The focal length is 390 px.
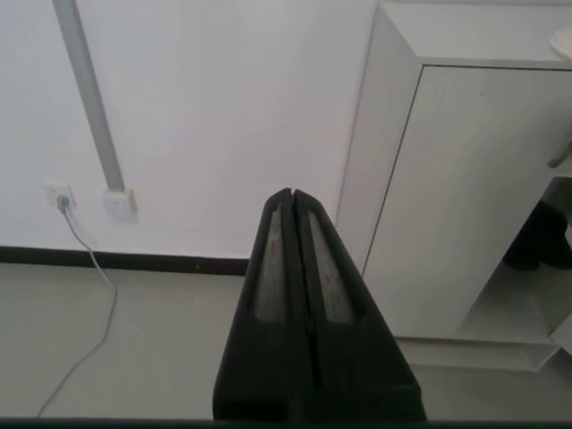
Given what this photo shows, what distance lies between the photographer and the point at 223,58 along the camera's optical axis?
2.832 feet

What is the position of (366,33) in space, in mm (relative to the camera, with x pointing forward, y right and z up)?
(830, 165, 376)

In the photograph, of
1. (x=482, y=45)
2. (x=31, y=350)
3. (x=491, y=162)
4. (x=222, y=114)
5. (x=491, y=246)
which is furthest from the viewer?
(x=31, y=350)

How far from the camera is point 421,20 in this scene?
2.214ft

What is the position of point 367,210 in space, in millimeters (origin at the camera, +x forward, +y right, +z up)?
(816, 164, 8)

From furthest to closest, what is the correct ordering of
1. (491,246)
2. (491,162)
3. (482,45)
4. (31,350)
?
(31,350), (491,246), (491,162), (482,45)

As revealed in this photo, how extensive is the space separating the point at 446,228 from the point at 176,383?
0.80 metres

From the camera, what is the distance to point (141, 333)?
1.15 m

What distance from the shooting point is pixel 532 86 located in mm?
585

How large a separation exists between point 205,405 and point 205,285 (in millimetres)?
386

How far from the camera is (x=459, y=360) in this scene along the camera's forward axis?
1.15 metres

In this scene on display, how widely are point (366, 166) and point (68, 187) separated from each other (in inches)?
32.92

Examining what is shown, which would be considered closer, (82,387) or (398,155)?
(398,155)

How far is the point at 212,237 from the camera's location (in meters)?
1.22

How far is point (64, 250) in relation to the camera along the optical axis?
1.26m

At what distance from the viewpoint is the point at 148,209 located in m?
1.14

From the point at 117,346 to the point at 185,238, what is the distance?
1.230 feet

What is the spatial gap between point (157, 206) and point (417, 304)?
0.76 metres

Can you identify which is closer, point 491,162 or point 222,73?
point 491,162

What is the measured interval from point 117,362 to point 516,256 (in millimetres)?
1079

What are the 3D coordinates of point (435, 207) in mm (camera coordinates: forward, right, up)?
(735, 271, 12)

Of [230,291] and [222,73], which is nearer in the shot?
[222,73]

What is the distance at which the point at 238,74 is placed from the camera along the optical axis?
34.87 inches
